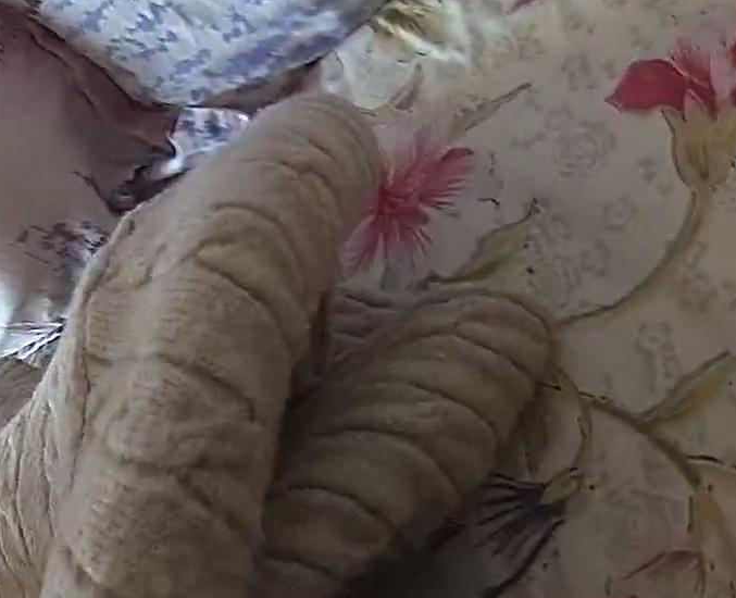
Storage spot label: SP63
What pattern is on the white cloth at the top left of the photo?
It has a scattered pattern of small blue-purple floral or leafy shapes.
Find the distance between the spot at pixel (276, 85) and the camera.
The spot at pixel (276, 85) lies at roughly 0.217 metres from the camera.
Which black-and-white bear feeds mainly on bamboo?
The giant panda
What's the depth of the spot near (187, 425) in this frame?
In this image, the depth of the spot near (187, 425) is roughly 0.079 metres.
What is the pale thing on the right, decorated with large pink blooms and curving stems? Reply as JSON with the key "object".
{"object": "floral fabric"}
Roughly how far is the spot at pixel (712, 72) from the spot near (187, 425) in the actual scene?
The spot at pixel (712, 72) and the spot near (187, 425) sit about 0.114 metres from each other.
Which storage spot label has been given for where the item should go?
SP63
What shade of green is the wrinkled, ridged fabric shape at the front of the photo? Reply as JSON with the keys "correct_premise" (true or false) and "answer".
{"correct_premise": false, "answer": "It isn't green; the ridged fabric is beige-brown."}
